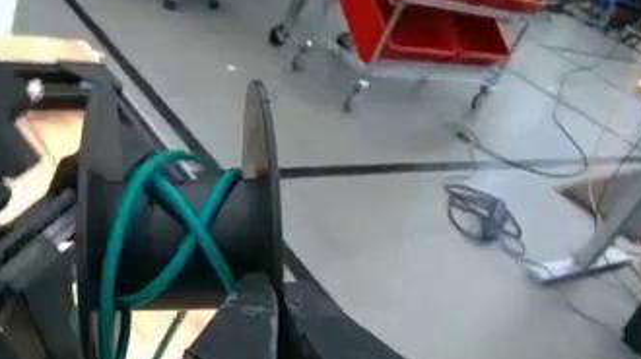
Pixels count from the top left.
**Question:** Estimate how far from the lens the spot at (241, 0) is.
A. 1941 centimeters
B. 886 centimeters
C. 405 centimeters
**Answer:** C

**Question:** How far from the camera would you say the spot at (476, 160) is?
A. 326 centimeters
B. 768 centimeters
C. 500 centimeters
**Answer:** A

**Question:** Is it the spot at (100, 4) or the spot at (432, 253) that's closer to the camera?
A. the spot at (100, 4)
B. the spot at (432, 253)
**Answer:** B

